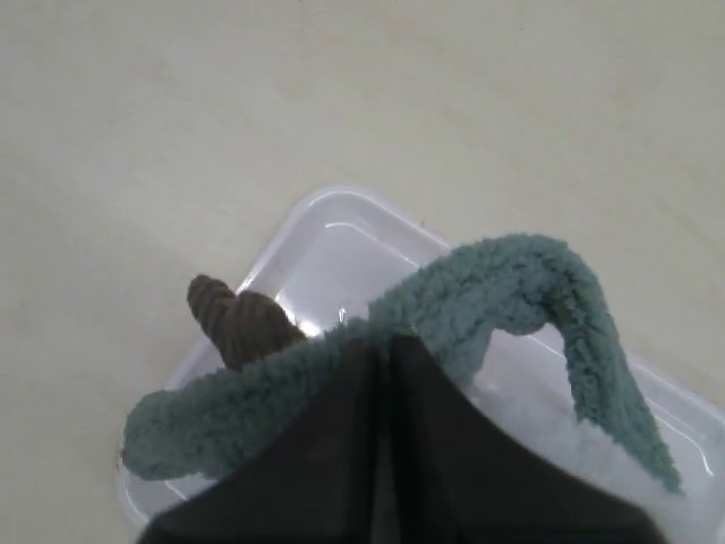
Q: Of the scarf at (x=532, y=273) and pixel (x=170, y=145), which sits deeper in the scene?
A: Pixel (x=170, y=145).
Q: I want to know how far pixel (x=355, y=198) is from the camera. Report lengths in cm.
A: 29.9 centimetres.
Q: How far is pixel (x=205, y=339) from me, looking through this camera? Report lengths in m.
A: 0.282 metres.
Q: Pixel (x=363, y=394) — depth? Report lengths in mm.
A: 91 millimetres.
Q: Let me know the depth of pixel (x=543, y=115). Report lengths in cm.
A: 31.3 centimetres.
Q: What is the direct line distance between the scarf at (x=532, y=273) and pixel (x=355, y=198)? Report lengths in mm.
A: 169 millimetres.
